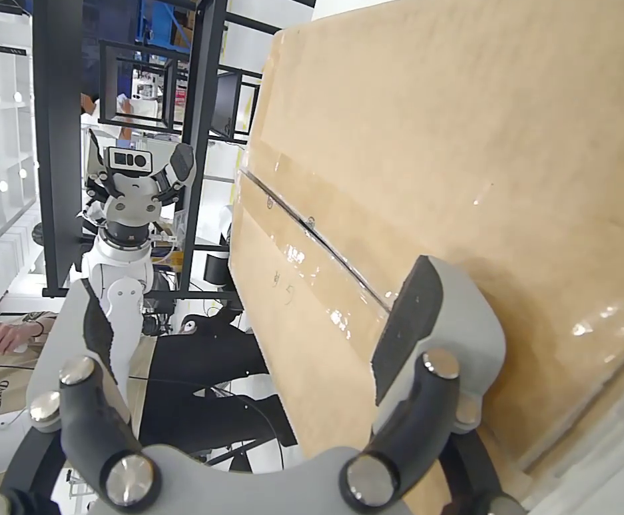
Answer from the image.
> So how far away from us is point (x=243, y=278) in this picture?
approx. 30.0 centimeters
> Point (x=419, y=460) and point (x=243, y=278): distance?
approx. 25.3 centimeters
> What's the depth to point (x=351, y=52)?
approx. 15.6 centimeters
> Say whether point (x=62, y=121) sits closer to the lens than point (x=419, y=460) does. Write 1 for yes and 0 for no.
0
